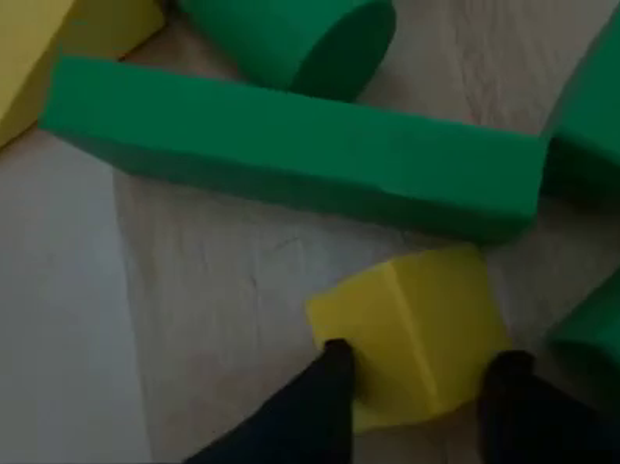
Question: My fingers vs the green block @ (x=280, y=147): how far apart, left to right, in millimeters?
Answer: Left by 25 mm.

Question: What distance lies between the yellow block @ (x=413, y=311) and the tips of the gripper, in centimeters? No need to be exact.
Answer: 2 cm.

